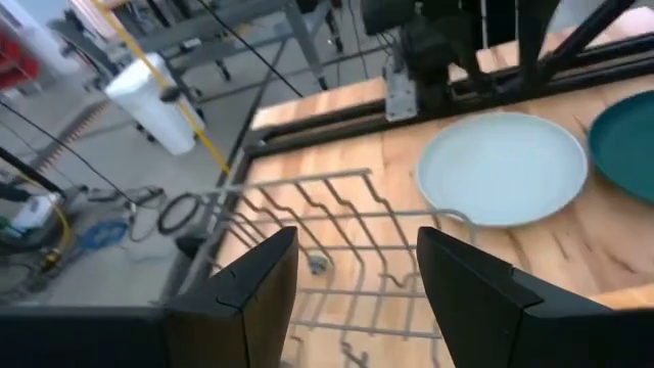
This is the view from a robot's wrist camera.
At what distance from the camera does the spot at column 597, row 74 appear?
[A] 19.2 inches
[B] 11.2 inches
[A] 19.2 inches
The spot at column 300, row 153 is how far from the camera?
[A] 36.0 inches
[B] 51.6 inches
[C] 25.1 inches
[C] 25.1 inches
Between the spot at column 300, row 153 and the spot at column 560, row 122, what's the distance?
[A] 53.8 inches
[B] 29.9 inches
[C] 16.6 inches
[C] 16.6 inches
Which is more close to camera, the spot at column 278, row 316 or the spot at column 593, row 229?
[A] the spot at column 278, row 316
[B] the spot at column 593, row 229
[A] the spot at column 278, row 316
